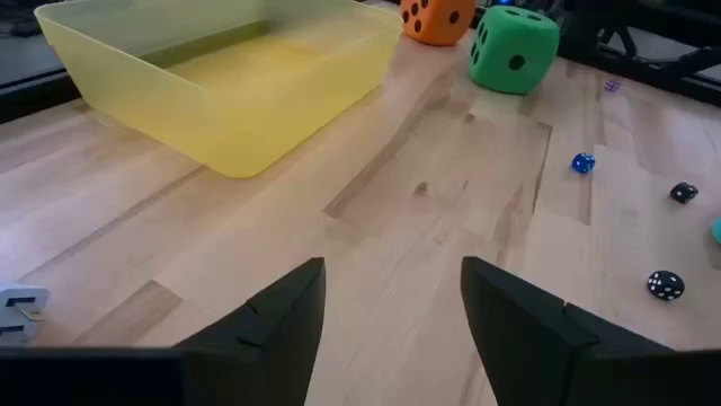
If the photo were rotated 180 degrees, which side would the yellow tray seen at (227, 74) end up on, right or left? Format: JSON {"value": "right"}
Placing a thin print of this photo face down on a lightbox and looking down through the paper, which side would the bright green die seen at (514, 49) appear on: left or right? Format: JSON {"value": "left"}
